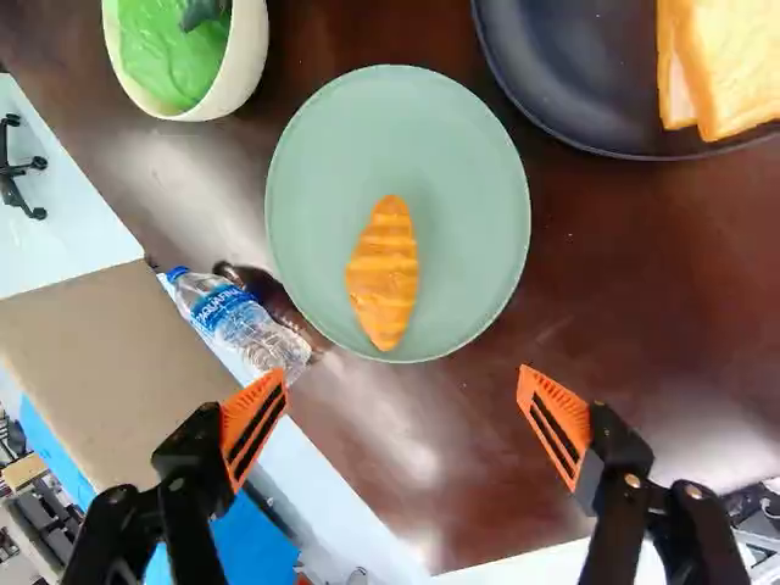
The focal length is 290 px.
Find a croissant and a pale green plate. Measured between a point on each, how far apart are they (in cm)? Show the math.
Croissant: pixel (385, 272), depth ≈ 24.7 cm
Pale green plate: pixel (475, 218), depth ≈ 24.5 cm
Difference across the image ≈ 8.8 cm
Depth difference = 24.7 - 24.5 = 0.2 cm
Total distance = sqrt(difference across the image^2 + depth difference^2) = sqrt(8.8^2 + 0.2^2) = 8.8 cm
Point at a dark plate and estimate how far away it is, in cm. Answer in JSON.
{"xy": [562, 111], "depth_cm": 19.9}
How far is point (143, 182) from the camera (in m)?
0.380
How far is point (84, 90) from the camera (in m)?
0.371
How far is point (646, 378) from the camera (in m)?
0.239
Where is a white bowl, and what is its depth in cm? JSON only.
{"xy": [250, 62], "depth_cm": 24.7}
